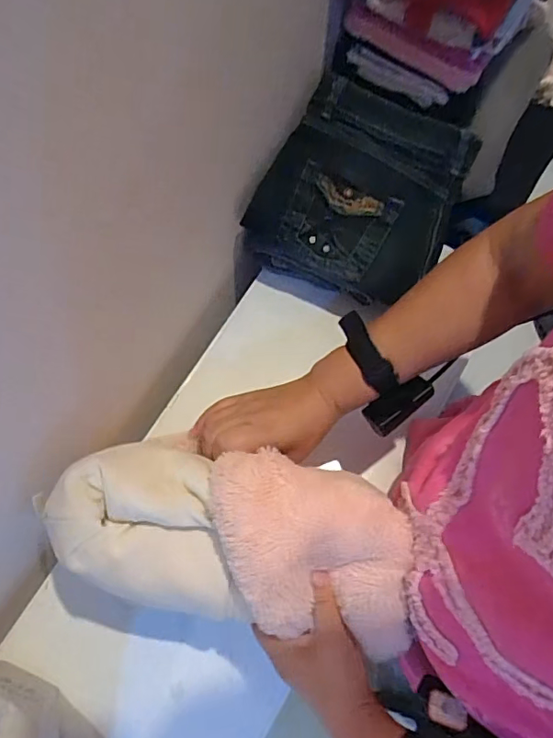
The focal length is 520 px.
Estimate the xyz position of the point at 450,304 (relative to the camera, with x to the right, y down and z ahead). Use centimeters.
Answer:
(15.0, -5.4, 46.3)

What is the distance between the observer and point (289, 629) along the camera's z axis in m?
0.430

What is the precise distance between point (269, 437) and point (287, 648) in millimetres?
182

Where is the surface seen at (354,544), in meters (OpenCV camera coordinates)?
(0.062, 0.142, 0.414)

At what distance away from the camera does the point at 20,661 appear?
1.826 ft

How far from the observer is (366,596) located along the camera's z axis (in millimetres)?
418

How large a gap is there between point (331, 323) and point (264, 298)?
99mm

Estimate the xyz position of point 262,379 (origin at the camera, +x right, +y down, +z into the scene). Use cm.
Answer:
(-2.0, 1.5, 69.1)

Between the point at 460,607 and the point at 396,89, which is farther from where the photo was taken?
the point at 396,89

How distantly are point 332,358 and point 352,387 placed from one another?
0.040 m

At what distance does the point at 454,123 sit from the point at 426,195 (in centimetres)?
8.8

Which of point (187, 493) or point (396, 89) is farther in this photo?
point (396, 89)

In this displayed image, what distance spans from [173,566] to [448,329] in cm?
32.5

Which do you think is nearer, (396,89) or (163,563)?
(163,563)

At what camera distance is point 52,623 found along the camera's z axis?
56.7 centimetres

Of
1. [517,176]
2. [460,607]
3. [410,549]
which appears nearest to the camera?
[460,607]

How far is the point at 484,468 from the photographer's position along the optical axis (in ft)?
1.163

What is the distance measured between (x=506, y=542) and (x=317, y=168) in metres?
0.477

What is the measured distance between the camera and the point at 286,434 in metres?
0.480

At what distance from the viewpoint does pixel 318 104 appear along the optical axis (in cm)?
63.6

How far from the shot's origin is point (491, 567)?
1.090 feet

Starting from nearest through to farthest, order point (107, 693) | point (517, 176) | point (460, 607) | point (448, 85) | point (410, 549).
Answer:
point (460, 607), point (410, 549), point (107, 693), point (448, 85), point (517, 176)

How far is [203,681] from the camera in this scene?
56.2cm
